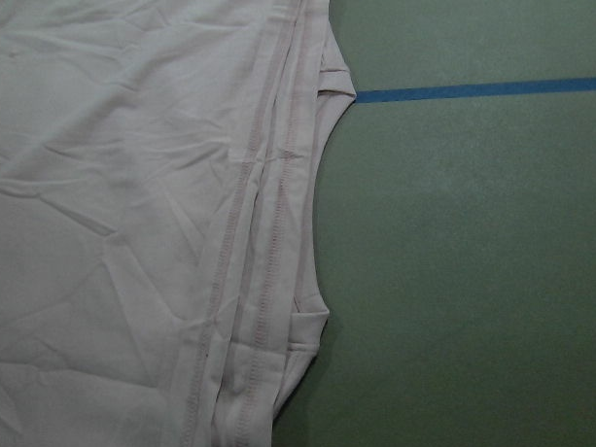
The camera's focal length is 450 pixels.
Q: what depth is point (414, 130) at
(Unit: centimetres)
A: Its depth is about 29.5cm.
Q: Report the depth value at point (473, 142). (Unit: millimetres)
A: Roughly 285mm.
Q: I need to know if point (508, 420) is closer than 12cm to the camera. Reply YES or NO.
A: NO
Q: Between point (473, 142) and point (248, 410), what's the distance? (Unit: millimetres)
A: About 210mm, straight-line.
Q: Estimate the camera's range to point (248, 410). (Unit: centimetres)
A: Maybe 24.0cm.
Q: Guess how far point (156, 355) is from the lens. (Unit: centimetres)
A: About 26.1cm.
